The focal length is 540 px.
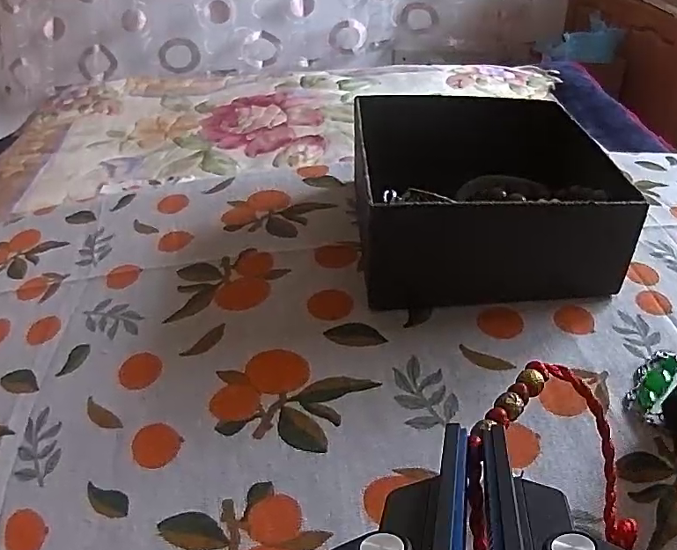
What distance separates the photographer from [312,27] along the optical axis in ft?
6.423

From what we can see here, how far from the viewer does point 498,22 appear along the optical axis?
6.547 ft

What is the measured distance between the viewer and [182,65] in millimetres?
1950

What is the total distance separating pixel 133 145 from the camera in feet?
3.418

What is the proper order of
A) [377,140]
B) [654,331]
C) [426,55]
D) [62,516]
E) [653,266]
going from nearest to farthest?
1. [62,516]
2. [654,331]
3. [653,266]
4. [377,140]
5. [426,55]

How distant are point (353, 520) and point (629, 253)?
0.572 ft

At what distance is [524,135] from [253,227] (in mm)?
174

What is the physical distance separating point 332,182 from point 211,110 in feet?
3.110

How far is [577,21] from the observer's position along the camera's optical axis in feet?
6.396

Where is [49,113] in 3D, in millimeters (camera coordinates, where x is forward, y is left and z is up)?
(1153, 729, 388)

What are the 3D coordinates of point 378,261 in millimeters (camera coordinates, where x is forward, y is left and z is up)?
(229, -17, 6)

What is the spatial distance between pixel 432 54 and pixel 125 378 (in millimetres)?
2128

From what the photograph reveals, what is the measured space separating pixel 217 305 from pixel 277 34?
1949 millimetres

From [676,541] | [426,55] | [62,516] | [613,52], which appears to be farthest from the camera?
[426,55]

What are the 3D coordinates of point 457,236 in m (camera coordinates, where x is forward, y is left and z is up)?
(0.221, -0.049, 0.016)

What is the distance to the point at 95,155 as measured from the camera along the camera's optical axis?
99.2 centimetres

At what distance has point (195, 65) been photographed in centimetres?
196.2

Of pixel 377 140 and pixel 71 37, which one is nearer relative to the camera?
pixel 377 140

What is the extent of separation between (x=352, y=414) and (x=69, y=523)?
12.0 cm

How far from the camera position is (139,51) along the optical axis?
1.878 m

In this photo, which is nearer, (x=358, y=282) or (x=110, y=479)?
(x=110, y=479)

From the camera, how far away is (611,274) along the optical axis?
237mm

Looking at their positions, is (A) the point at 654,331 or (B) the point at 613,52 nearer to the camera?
(A) the point at 654,331
